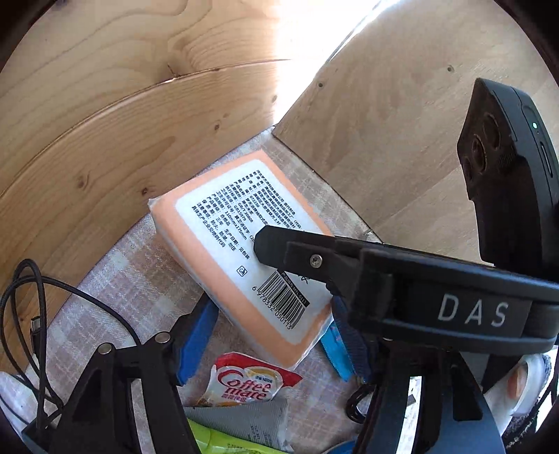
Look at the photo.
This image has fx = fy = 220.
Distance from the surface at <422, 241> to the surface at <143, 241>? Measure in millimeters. 307
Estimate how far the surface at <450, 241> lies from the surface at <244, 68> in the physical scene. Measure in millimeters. 304
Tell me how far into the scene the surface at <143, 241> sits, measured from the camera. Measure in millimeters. 133
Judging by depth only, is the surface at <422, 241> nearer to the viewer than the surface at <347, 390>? No.
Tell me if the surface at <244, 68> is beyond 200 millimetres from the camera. No.
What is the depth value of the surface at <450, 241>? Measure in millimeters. 216
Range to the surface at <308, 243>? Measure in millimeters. 82
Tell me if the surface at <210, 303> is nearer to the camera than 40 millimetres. No.
